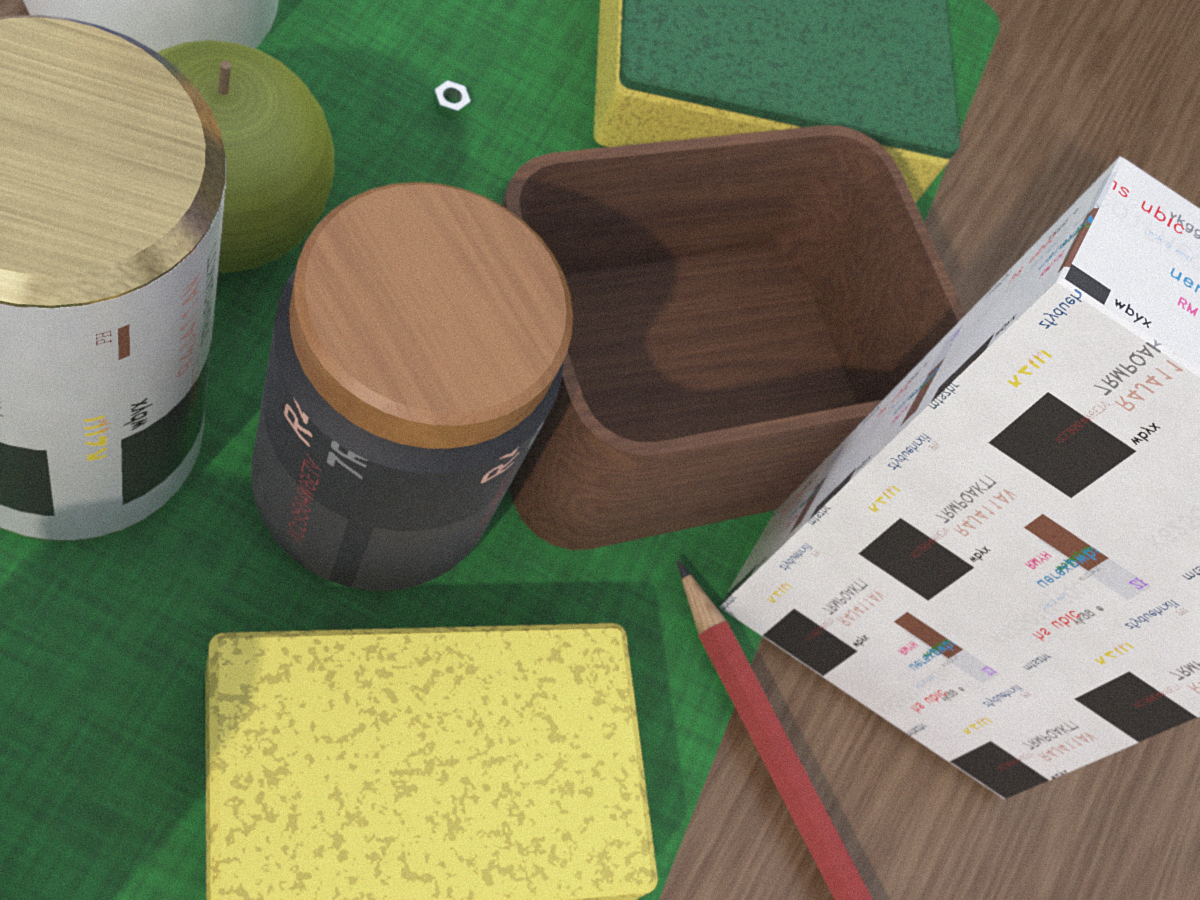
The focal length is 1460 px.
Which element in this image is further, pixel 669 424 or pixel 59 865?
pixel 669 424

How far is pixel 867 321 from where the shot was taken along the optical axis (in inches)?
17.06

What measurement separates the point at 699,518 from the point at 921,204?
15.4 cm

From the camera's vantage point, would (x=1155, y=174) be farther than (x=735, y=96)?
Yes

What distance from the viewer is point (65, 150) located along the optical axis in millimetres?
272

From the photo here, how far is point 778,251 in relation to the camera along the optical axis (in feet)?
1.514

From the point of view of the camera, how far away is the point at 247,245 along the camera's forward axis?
14.88 inches

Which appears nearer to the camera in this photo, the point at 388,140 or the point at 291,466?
the point at 291,466

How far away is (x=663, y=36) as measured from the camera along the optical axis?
445 millimetres

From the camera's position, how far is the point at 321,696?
1.095 feet

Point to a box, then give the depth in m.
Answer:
[1019,511], 0.309 m

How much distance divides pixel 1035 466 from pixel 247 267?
21.2 centimetres

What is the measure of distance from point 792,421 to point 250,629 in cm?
14.5

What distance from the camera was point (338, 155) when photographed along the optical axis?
1.431 ft

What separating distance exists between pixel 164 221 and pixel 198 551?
124 millimetres

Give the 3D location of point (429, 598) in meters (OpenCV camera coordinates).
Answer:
(-0.045, 0.039, 0.384)

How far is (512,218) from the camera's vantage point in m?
0.322

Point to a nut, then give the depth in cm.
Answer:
(451, 93), 45.5 cm

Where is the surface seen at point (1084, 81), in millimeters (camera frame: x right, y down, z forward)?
(180, -137, 545)
